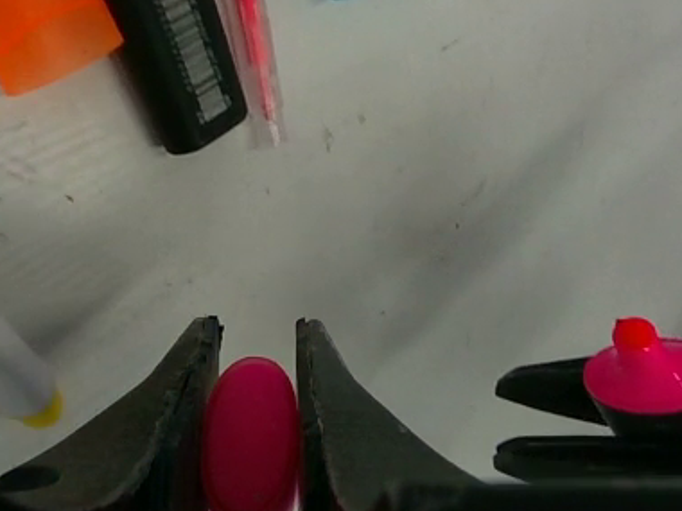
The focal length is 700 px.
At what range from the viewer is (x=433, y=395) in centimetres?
27.8

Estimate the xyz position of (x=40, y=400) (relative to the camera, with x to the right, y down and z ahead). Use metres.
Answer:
(-0.067, 0.032, 0.153)

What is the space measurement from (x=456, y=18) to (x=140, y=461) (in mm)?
200

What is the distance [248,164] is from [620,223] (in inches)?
9.68

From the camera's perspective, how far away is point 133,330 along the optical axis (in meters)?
0.17

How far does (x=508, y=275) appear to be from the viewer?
0.979 feet

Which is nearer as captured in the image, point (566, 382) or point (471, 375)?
point (566, 382)

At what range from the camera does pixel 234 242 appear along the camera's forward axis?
0.625 ft

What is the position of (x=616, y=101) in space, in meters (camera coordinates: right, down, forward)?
(0.130, -0.073, 0.333)

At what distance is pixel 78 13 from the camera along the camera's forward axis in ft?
0.43

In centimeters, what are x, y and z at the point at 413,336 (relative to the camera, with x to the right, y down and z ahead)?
(2.6, 2.9, 26.0)

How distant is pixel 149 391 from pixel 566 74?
9.82 inches

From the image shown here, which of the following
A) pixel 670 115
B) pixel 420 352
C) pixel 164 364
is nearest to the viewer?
pixel 164 364

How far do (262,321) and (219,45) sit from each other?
8.3cm

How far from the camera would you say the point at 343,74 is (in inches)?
8.06

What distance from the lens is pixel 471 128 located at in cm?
25.6

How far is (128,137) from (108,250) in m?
0.03

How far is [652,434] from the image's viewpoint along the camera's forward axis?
16.4 cm

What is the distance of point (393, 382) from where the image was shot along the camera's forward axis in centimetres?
25.8

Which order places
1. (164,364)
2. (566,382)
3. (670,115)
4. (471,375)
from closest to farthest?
(164,364), (566,382), (471,375), (670,115)

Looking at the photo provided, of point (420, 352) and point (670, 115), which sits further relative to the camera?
point (670, 115)

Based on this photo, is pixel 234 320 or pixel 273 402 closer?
pixel 273 402
